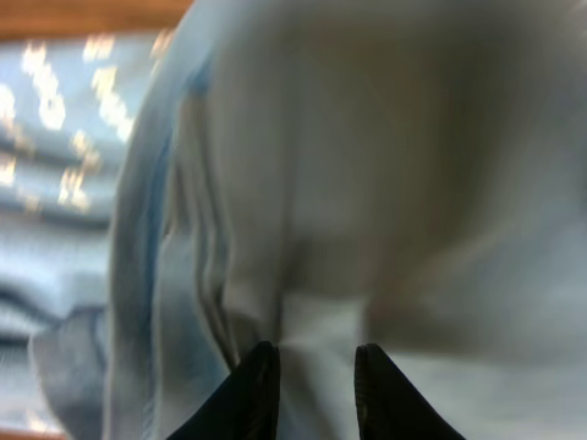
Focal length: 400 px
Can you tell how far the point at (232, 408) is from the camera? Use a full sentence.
The camera is separated from the point at (232, 408) by 6.3 cm.
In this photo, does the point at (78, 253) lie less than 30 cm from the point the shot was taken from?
yep
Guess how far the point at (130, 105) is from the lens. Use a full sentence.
The distance from the camera to the point at (130, 105) is 11.0 cm.
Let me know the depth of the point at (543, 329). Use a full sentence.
Along the camera's viewing axis, the point at (543, 329) is 10.3 cm out.
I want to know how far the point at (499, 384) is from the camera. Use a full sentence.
The depth at the point at (499, 384) is 10.8 cm.
